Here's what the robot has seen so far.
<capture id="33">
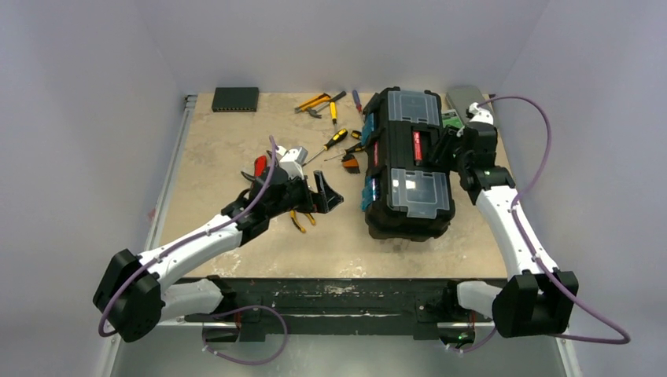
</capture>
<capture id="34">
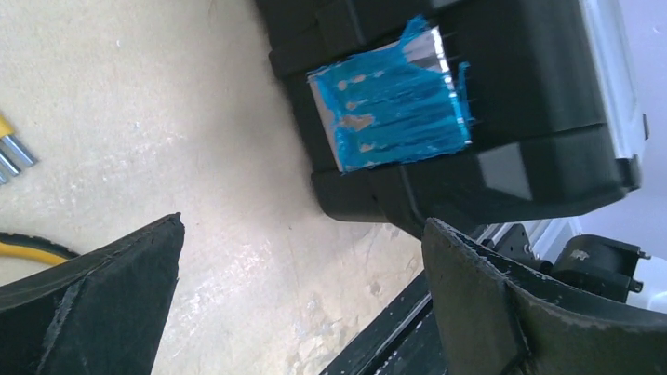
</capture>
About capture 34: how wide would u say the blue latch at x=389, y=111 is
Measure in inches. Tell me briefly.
In reality, the blue latch at x=389, y=111 is 3.6 in wide.

